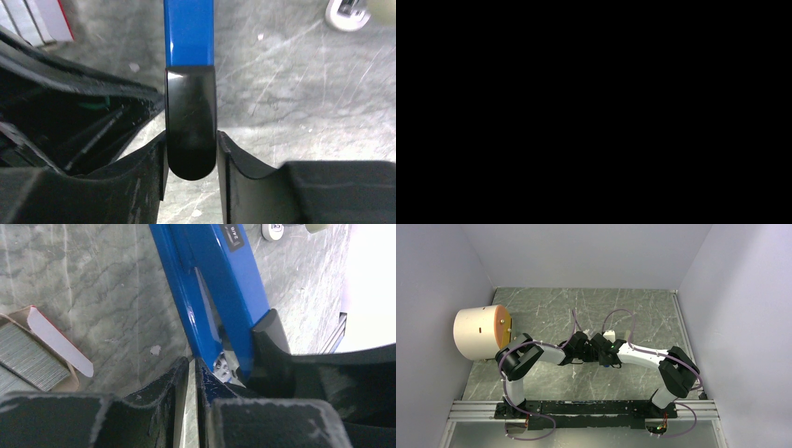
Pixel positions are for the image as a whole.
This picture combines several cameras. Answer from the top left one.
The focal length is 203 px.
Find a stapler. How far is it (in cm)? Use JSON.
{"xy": [189, 32], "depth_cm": 10.2}
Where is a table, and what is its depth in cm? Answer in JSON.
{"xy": [289, 93], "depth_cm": 16.8}
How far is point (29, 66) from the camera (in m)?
0.074
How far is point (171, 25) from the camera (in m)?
0.101
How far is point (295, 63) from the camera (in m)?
0.159
